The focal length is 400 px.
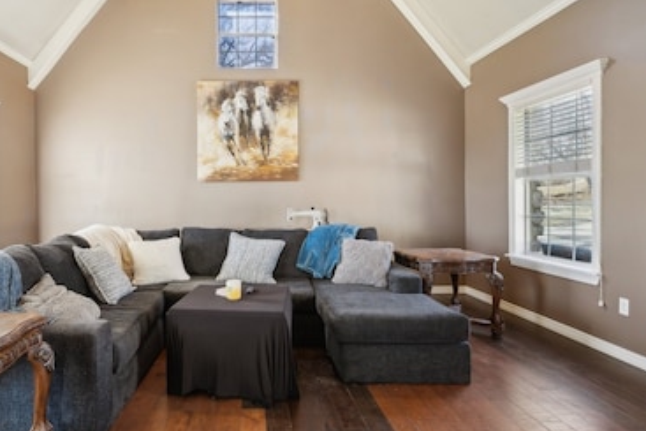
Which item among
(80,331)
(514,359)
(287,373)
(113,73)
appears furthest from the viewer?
(113,73)

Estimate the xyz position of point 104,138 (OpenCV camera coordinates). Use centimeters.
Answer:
(-248, -87, 410)

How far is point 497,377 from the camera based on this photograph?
9.59 ft

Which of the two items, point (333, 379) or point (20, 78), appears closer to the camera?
point (333, 379)

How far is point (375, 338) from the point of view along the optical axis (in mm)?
2689

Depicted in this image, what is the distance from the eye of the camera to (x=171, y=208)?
168 inches

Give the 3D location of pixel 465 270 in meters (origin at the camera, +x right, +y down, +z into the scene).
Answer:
(1.12, 0.45, 3.70)

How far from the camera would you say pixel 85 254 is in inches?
106

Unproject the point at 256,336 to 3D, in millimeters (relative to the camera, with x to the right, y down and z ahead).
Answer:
(-422, 700, 2328)

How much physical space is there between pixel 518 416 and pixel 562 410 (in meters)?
0.28

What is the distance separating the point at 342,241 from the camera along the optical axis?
386cm

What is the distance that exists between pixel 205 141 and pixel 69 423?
3.15m

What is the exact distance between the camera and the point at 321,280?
376cm

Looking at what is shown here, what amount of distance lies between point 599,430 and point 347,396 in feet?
4.02

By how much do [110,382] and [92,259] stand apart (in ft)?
3.88

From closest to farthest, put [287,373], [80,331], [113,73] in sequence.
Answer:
1. [80,331]
2. [287,373]
3. [113,73]

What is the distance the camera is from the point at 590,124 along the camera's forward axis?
355 cm

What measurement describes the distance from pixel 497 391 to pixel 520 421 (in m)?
0.34

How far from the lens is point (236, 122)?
4.34 meters

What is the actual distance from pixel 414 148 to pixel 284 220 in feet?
5.54

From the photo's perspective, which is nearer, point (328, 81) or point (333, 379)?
point (333, 379)

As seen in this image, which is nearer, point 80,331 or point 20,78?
point 80,331

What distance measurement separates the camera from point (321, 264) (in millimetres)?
3827
